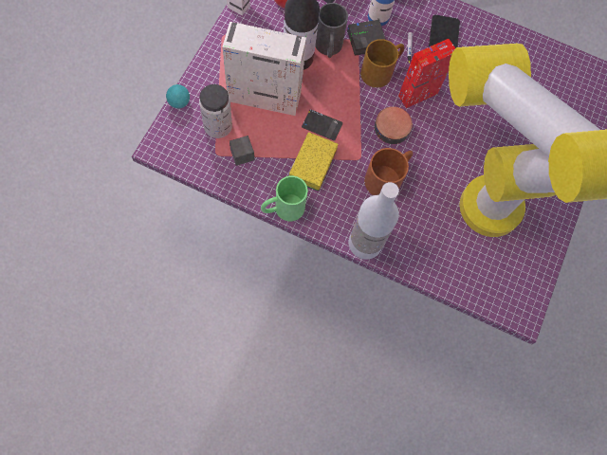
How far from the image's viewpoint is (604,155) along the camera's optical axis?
0.97m

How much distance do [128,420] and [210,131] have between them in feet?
3.39

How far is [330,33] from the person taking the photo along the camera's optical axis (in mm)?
1515

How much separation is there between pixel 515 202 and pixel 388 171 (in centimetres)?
29.9

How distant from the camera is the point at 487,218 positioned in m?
1.45

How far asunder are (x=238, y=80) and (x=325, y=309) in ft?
3.18

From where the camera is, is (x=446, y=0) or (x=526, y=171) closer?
(x=526, y=171)

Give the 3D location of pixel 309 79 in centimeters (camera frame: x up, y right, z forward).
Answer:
(35.8, 1.5, 157.8)

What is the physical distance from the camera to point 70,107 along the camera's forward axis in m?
2.37

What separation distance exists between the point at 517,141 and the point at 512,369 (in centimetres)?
90.9

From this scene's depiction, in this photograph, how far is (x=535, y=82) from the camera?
1132 mm

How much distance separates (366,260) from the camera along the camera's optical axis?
143.5 centimetres

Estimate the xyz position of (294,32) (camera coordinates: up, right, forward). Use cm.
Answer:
(43.2, -2.0, 144.8)

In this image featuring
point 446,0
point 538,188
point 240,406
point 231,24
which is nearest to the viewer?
point 538,188

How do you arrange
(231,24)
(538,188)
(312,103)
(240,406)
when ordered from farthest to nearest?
(240,406), (312,103), (231,24), (538,188)

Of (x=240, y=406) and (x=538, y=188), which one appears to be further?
(x=240, y=406)

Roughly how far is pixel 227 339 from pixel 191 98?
2.907 feet

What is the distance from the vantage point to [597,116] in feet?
5.23

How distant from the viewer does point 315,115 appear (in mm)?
1545

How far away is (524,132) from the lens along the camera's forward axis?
3.652 feet

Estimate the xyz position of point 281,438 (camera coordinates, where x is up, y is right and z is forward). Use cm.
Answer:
(-65.5, -6.9, 203.1)

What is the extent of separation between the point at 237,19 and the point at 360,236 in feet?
2.21

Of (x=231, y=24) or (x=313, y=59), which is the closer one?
(x=231, y=24)
